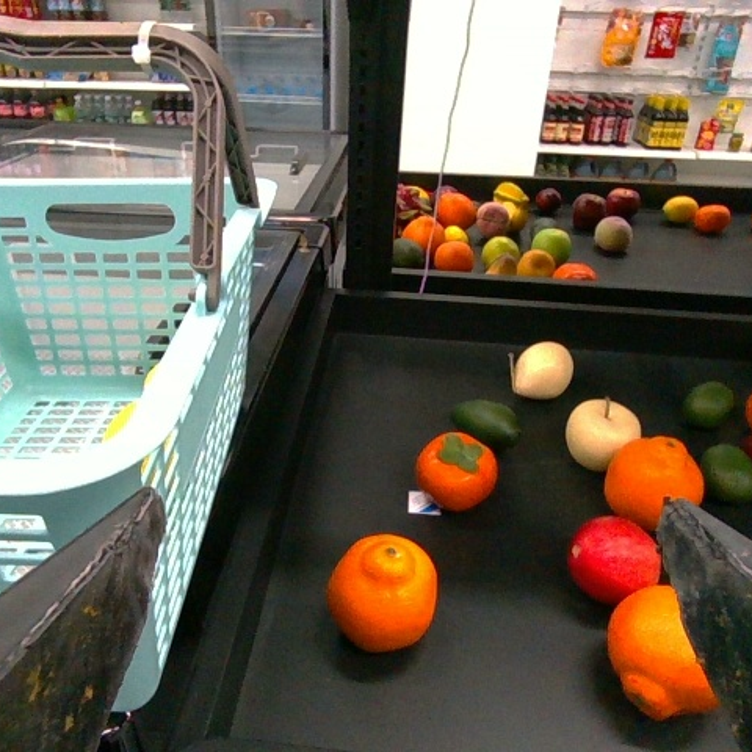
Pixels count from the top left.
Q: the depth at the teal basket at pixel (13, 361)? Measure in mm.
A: Its depth is about 551 millimetres.
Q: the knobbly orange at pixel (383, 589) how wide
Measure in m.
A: Around 0.092 metres across.
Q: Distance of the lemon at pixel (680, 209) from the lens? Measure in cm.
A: Estimated at 157.0 centimetres.
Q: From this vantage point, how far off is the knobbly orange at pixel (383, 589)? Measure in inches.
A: It's about 19.3 inches away.
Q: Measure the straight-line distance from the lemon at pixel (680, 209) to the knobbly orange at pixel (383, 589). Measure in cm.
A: 147.3 centimetres or so.
